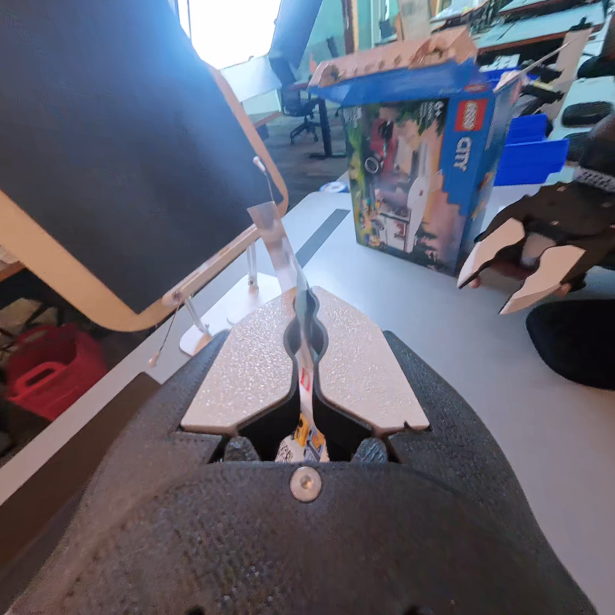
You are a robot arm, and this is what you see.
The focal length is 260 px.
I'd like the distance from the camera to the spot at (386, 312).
About 43.7 cm

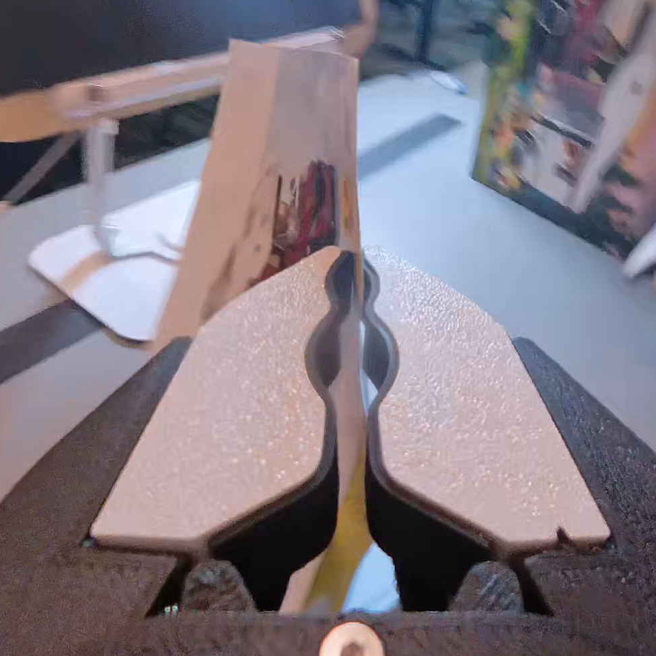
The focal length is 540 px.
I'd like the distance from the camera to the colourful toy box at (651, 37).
About 36.7 cm

